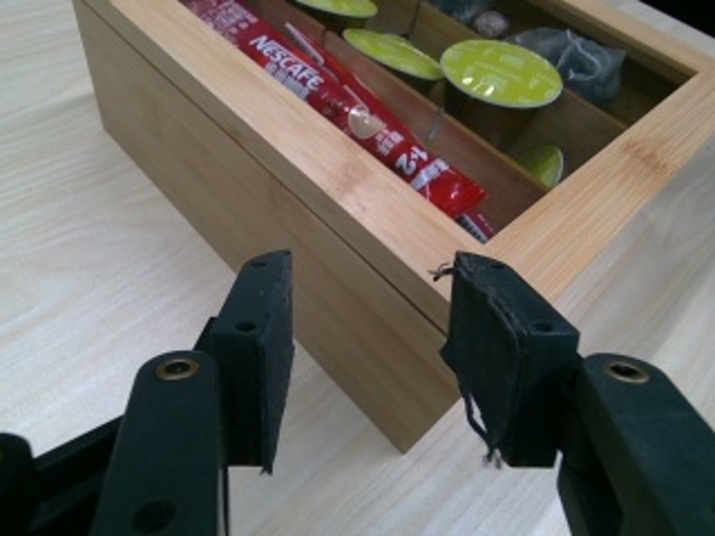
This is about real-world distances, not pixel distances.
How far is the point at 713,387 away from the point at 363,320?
187 millimetres

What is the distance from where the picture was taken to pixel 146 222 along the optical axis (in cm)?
22.7

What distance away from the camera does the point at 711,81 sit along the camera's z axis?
232mm

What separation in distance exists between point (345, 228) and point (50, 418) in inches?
5.00

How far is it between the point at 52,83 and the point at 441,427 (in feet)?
0.93

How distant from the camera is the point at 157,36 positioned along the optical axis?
0.560 ft

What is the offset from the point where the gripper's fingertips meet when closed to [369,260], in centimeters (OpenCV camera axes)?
(0.0, -1.0, 2.7)

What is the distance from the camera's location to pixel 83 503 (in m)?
0.06

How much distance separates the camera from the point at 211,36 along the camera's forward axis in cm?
17.6

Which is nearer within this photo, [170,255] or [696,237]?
[170,255]

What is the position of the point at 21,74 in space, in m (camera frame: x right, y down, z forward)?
(-0.197, -0.113, 0.272)

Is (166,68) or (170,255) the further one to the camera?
(170,255)

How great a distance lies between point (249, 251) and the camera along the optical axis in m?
0.20

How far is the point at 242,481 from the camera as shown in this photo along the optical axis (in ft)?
0.55

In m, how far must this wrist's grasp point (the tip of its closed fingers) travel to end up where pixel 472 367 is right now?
0.03

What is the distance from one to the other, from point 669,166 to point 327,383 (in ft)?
0.50

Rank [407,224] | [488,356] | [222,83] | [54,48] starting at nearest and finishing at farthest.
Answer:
[488,356]
[407,224]
[222,83]
[54,48]

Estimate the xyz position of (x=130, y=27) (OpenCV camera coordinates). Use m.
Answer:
(-0.085, -0.090, 0.177)

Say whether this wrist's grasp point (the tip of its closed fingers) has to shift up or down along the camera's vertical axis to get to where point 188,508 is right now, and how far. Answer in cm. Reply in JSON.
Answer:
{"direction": "down", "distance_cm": 1.7}

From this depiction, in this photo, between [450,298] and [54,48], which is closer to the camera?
[450,298]

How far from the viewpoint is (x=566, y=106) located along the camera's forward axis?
22.8 cm

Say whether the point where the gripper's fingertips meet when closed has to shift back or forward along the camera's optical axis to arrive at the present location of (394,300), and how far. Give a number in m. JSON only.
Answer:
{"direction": "forward", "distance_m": 0.028}

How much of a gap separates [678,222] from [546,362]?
0.29 meters

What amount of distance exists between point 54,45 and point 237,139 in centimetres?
22.4

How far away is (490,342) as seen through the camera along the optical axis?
8.5cm

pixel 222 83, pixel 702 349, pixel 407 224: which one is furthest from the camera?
pixel 702 349

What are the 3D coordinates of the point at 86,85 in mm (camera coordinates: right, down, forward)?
(-161, -108, 277)
